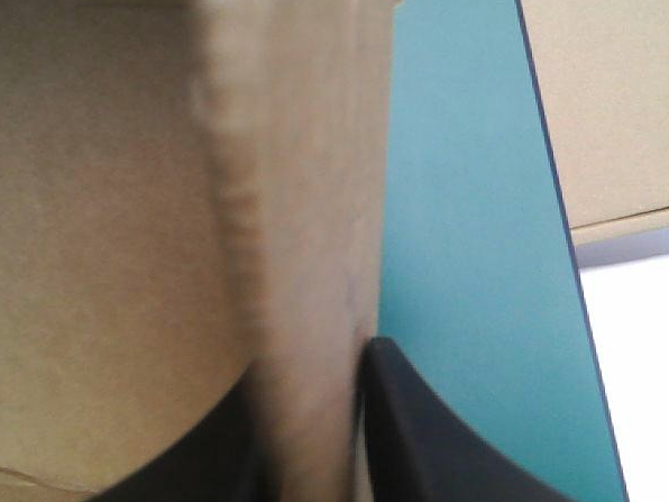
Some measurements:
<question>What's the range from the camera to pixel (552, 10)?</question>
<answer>Roughly 258 mm.</answer>
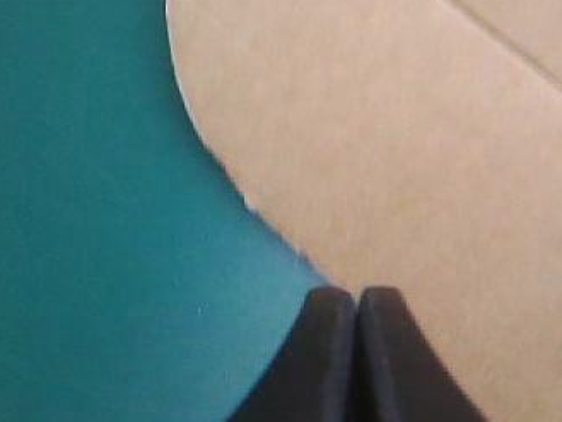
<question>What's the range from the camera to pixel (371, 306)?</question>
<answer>Roughly 112 mm.</answer>
